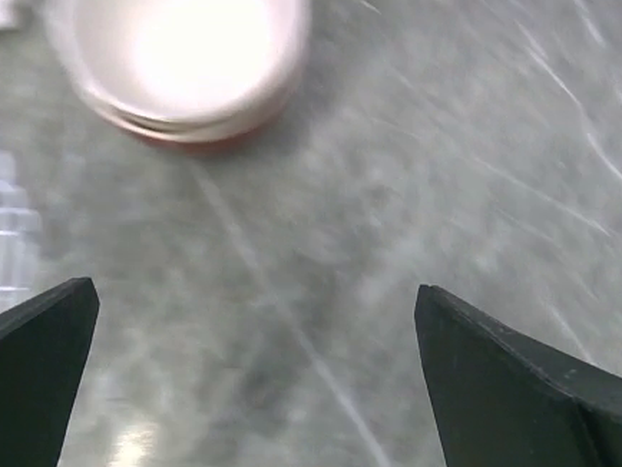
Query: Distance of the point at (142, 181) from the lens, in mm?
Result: approximately 319 mm
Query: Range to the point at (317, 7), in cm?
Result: approximately 36.7 cm
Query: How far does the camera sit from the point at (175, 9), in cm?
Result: approximately 30.3 cm
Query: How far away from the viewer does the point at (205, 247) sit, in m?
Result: approximately 0.311 m
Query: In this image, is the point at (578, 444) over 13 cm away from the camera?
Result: no
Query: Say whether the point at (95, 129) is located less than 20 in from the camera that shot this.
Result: yes
